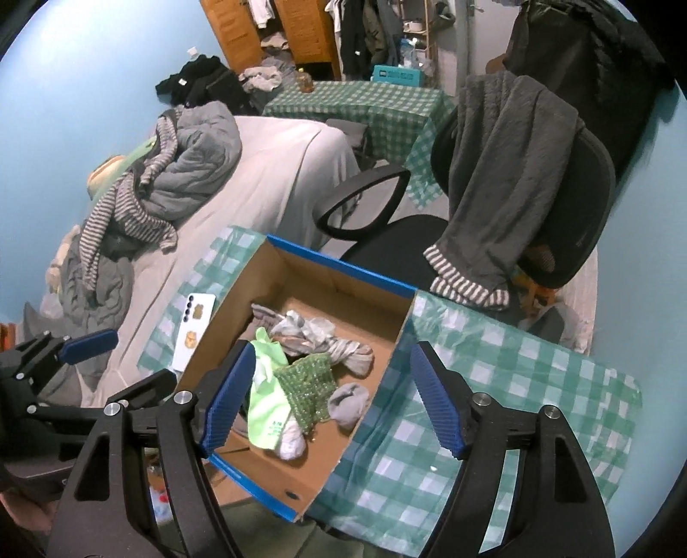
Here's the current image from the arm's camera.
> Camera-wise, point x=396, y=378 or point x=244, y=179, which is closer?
point x=396, y=378
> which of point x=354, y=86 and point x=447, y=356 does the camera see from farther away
point x=354, y=86
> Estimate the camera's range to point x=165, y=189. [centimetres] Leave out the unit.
89.5
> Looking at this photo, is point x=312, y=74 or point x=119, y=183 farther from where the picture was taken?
point x=312, y=74
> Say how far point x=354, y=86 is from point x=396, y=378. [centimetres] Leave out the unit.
180.0
